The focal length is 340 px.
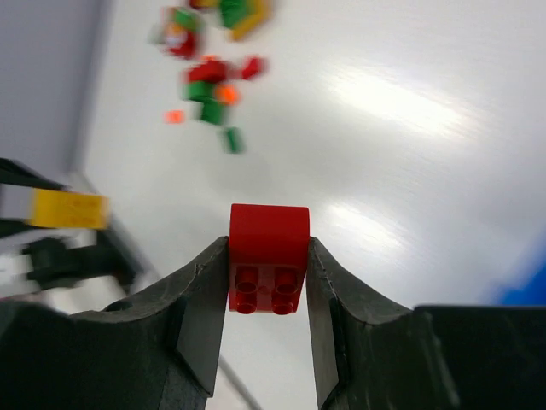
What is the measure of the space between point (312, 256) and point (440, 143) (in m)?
0.215

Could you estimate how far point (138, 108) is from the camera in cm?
58.0

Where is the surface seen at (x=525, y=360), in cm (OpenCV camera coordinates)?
(2.2, 1.4, 3.0)

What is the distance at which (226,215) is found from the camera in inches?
17.59

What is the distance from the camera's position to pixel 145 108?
56.6cm

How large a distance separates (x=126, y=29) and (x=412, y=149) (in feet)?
1.852

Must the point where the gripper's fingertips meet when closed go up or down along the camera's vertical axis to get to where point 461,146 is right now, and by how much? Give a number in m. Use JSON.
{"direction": "up", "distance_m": 0.065}

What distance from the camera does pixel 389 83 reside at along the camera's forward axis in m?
0.306

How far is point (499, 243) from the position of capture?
0.256 metres

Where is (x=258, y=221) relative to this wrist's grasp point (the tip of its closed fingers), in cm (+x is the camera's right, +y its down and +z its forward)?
(-0.3, -1.1, -1.7)

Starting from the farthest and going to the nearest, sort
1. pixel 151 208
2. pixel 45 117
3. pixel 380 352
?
1. pixel 45 117
2. pixel 151 208
3. pixel 380 352

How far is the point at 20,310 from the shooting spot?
0.034 m

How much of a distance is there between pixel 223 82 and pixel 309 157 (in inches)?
6.79

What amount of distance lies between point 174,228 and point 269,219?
423 mm

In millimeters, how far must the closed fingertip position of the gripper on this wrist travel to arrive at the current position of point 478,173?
203

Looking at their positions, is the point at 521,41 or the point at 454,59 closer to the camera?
the point at 521,41

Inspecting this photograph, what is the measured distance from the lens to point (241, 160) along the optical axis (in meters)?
0.427

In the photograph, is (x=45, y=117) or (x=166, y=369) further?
(x=45, y=117)

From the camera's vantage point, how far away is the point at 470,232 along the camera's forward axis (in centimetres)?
26.8

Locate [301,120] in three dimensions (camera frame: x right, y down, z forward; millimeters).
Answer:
(24, -90, 368)

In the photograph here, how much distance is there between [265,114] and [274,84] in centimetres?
3.5

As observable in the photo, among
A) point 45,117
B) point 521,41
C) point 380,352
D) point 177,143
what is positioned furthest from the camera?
point 45,117

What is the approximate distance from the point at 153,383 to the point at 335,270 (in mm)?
58

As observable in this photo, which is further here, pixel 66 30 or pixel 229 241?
pixel 66 30

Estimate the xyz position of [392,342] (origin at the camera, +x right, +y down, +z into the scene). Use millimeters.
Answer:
(14, 17, 41)

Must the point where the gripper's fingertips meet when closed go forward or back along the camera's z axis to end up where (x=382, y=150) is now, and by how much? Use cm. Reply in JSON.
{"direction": "forward", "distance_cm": 16.2}

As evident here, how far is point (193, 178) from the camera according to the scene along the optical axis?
0.489 meters
